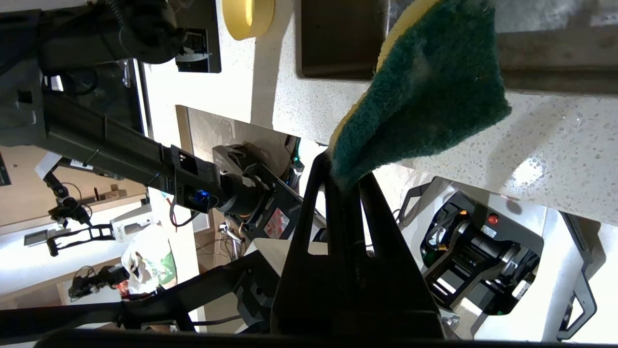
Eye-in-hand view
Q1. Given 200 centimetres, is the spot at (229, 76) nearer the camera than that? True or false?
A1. True.

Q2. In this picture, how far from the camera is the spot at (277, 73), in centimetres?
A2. Roughly 55.8 centimetres from the viewpoint.

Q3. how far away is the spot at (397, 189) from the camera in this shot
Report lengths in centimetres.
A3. 143.0 centimetres from the camera.

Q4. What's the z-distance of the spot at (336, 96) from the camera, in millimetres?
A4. Its depth is about 456 millimetres.

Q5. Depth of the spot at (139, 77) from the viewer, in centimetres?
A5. It's roughly 119.0 centimetres from the lens.

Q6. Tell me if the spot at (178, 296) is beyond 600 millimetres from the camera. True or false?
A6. False.

